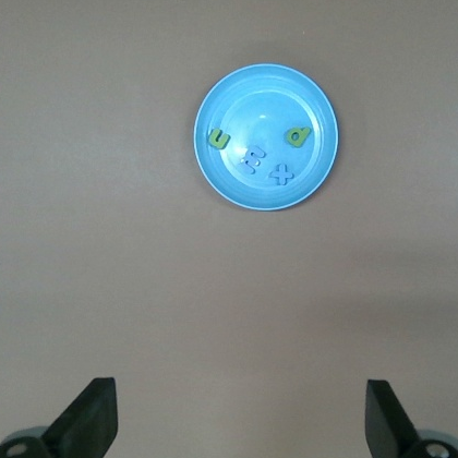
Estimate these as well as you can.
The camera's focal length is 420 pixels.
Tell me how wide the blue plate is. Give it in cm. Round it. about 20 cm
